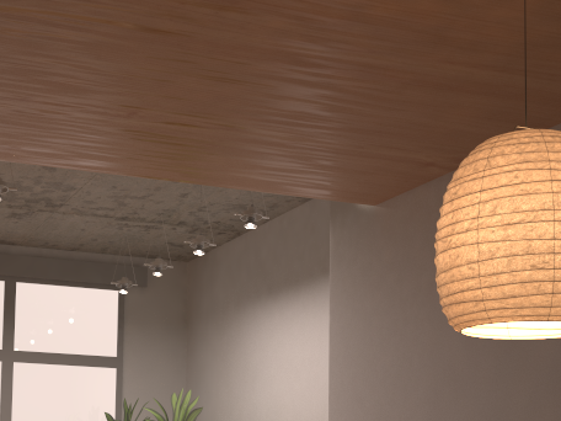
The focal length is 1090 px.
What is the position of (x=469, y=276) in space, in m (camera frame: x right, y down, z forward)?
(0.41, 0.15, 2.44)

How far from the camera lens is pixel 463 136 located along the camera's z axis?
452cm

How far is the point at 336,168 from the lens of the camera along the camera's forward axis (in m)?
4.92

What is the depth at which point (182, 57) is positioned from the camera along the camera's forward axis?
12.1ft

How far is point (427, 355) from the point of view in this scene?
16.3 feet

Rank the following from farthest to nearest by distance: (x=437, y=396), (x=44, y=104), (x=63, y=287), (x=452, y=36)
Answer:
(x=63, y=287) > (x=437, y=396) > (x=44, y=104) > (x=452, y=36)

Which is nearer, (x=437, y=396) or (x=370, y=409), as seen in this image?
(x=437, y=396)

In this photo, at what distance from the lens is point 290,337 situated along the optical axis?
308 inches

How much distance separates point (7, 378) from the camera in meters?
8.88

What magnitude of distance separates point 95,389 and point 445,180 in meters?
5.05

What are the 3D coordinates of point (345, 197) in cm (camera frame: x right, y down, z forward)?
(31, -5, 540)

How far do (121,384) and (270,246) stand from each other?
2.04 m

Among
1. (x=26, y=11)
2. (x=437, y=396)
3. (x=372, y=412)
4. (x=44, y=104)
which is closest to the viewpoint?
(x=26, y=11)

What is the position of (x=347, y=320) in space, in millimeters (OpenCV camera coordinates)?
(345, 567, 5652)

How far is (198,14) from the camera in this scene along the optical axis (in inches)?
133

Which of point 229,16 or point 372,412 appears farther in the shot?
point 372,412

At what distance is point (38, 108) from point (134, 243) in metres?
5.02

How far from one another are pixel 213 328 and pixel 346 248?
11.8ft

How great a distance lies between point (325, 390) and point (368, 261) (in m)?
1.96

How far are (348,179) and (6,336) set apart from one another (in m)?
4.80

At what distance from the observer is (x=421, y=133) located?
14.7 feet

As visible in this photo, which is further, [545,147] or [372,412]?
[372,412]

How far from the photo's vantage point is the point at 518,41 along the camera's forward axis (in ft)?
11.9
